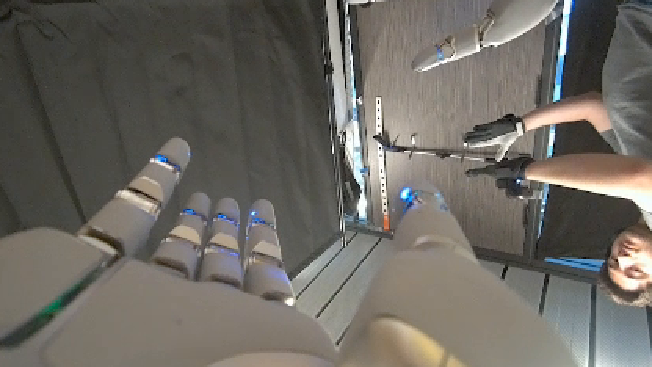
viewer distance to the surface at (x=538, y=39):
4.9 feet
sensor-to-surface at (x=312, y=35) distance:
3.1 feet
d(the surface at (x=235, y=159), the surface at (x=511, y=265)):
6.2 feet
